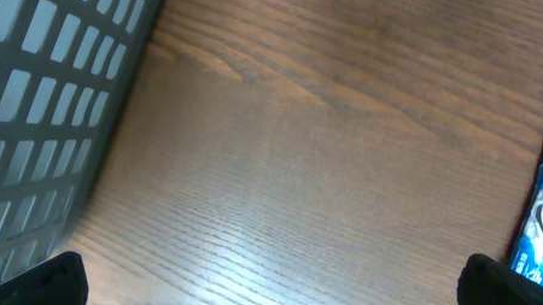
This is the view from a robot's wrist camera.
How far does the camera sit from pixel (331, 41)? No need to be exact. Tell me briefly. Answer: It's roughly 12 inches from the lens.
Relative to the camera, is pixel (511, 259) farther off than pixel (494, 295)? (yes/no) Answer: Yes.
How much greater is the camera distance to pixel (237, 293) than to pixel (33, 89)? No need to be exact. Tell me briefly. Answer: 5 inches farther.
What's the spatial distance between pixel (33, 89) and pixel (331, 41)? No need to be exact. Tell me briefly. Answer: About 8 inches, straight-line.
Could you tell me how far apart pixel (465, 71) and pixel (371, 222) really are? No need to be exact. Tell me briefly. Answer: I get 5 inches.
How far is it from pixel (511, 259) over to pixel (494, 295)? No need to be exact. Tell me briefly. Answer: That's roughly 10 inches.
